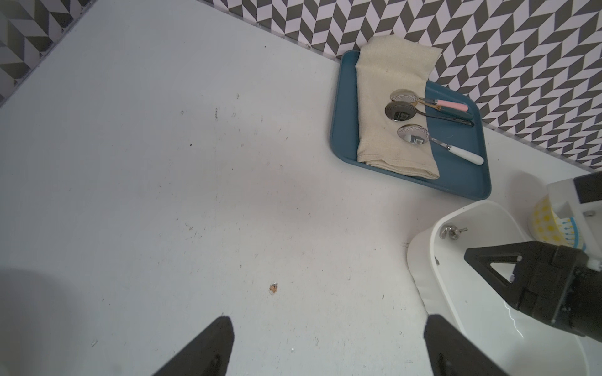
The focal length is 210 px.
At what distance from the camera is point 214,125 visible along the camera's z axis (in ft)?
0.993

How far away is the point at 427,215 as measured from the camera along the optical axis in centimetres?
34.7

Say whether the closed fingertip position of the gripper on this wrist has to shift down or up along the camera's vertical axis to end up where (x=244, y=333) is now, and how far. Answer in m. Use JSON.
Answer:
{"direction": "down", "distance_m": 0.093}

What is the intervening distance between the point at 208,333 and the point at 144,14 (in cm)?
46.3

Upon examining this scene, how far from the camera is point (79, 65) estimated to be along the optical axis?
0.281 meters

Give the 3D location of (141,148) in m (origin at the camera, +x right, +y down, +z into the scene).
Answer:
(-0.215, -0.054, 0.266)

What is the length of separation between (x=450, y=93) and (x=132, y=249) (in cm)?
58.7

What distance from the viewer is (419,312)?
0.291 metres

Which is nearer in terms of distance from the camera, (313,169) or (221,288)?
(221,288)

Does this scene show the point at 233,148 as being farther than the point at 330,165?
No

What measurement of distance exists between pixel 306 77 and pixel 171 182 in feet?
0.896

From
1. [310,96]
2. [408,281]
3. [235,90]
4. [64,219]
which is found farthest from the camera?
[310,96]

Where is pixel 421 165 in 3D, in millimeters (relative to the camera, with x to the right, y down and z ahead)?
(180, -45, 344)

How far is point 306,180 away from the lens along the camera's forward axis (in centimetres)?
31.1

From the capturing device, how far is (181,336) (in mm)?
217

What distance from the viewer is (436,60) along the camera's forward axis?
386mm

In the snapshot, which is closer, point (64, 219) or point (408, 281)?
point (64, 219)

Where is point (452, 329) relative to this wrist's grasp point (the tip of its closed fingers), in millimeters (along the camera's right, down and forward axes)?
(51, -5, -19)

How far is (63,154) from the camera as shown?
9.56 inches

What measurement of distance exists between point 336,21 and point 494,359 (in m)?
0.550

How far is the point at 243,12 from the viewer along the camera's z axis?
0.377 m

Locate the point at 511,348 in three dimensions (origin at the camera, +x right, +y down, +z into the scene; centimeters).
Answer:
(29.6, 21.3, 30.9)

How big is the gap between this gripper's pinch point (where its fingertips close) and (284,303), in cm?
17.5

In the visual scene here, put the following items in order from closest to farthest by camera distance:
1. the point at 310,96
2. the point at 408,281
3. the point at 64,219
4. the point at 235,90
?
1. the point at 64,219
2. the point at 408,281
3. the point at 235,90
4. the point at 310,96

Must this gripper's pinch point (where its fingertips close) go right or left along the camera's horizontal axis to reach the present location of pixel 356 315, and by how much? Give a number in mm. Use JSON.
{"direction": "right", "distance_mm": 59}

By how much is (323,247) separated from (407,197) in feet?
0.547

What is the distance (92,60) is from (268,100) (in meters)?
0.239
